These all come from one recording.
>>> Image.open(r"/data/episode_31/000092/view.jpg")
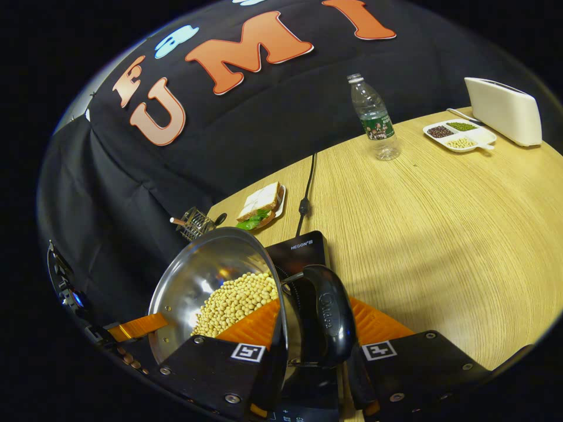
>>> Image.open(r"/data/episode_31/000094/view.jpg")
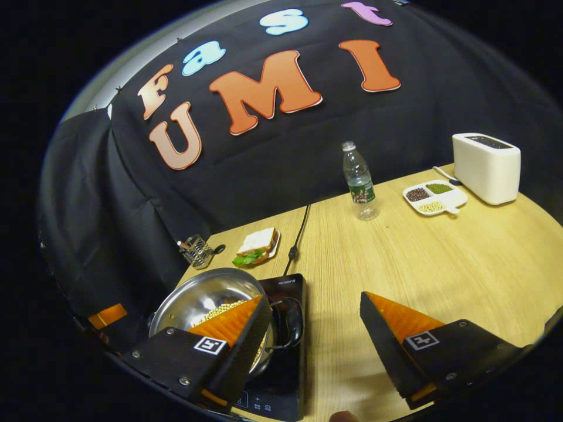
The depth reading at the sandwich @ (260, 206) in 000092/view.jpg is 38.2 cm.
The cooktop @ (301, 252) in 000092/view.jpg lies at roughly 23.1 cm from the camera.
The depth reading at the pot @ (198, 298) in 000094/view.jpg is 31.5 cm.
